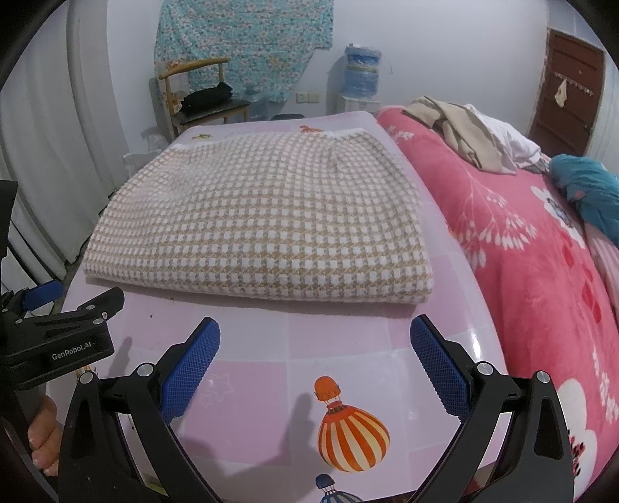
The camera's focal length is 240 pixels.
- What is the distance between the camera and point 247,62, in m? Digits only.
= 1.316
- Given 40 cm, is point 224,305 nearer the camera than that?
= yes
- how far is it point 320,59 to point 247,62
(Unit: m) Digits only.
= 0.565
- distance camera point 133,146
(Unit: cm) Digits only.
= 120.8
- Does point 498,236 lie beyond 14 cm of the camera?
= yes
